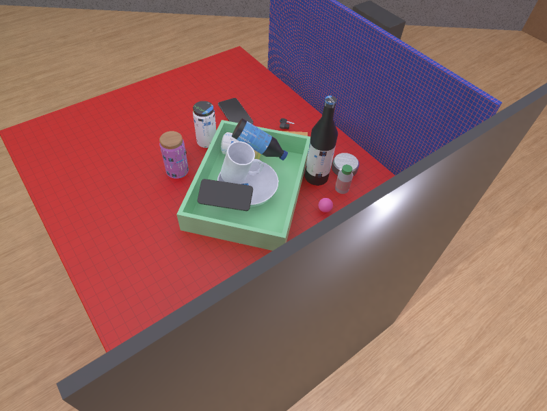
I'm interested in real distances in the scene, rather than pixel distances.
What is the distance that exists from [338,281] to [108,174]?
0.84 metres

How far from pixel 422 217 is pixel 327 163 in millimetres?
418

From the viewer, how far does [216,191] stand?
1156mm

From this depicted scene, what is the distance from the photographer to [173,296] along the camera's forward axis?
3.389 feet

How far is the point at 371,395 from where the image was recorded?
1598 mm

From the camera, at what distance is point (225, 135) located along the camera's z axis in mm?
1297

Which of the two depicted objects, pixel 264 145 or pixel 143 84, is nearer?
pixel 264 145

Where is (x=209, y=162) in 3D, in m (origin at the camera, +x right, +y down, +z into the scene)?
(-0.198, -0.132, 1.264)

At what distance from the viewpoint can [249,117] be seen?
145.8 centimetres

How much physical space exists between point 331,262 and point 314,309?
0.17m

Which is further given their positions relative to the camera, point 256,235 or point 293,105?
point 293,105

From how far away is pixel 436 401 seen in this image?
159.5 cm

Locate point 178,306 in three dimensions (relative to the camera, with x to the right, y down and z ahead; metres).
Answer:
(-0.238, 0.251, 1.018)

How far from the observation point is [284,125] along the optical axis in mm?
1432

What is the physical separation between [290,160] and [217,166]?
0.784ft

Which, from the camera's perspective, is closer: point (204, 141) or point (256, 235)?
point (256, 235)

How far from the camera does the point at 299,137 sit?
4.291ft
